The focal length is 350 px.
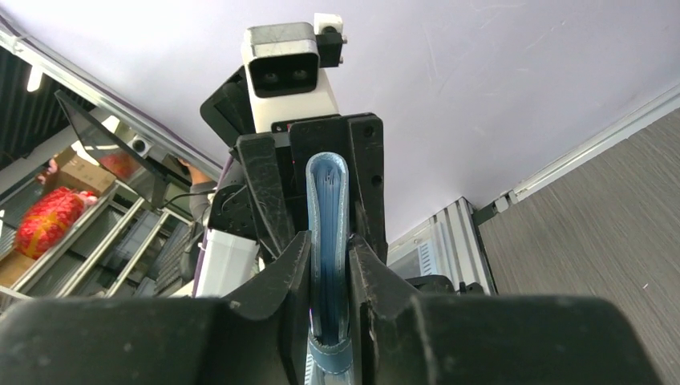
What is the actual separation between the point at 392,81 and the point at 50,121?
456.3 centimetres

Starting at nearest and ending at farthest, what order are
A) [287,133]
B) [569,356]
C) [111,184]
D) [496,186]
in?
1. [569,356]
2. [287,133]
3. [496,186]
4. [111,184]

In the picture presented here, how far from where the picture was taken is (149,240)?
383.2 centimetres

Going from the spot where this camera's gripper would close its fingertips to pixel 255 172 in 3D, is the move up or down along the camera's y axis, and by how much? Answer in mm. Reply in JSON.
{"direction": "up", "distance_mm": 33}

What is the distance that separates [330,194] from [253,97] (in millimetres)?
131

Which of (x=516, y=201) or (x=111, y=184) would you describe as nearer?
(x=516, y=201)

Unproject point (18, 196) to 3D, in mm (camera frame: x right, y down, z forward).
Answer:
(-3273, -8, 3542)

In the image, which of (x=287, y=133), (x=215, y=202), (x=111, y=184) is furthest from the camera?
(x=111, y=184)

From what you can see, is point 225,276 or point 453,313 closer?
point 453,313

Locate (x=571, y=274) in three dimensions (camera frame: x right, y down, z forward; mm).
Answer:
(315, 104, 460)

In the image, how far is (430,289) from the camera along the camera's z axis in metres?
0.457

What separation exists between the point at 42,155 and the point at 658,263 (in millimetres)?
4957

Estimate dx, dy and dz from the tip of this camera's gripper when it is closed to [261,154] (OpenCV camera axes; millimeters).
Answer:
(-42, -44, 61)

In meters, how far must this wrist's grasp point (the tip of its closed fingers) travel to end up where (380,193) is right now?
0.080

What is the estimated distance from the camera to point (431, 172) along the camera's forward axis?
0.697 metres

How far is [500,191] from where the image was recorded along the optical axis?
0.706 m

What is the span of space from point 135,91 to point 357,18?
1.416 ft

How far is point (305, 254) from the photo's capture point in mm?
113

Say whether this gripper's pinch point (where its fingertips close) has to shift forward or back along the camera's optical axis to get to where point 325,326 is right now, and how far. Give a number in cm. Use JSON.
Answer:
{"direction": "back", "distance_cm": 2.6}

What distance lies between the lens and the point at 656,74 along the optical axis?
0.529 meters

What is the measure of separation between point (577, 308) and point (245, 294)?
0.213 ft

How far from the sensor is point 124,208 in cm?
395.0

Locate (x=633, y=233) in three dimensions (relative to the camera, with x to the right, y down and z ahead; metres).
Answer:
(0.371, 0.045, 0.428)

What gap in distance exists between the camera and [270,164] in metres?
0.211

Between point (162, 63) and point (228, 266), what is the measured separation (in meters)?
0.429

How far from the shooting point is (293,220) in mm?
215

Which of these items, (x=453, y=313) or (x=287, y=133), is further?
(x=287, y=133)
